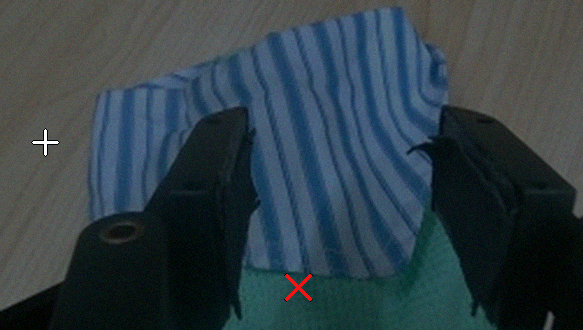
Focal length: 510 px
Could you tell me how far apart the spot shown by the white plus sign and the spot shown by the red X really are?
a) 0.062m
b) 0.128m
b) 0.128m
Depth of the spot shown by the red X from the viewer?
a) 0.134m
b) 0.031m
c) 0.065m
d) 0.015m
a) 0.134m
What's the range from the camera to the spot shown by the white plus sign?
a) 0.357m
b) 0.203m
b) 0.203m
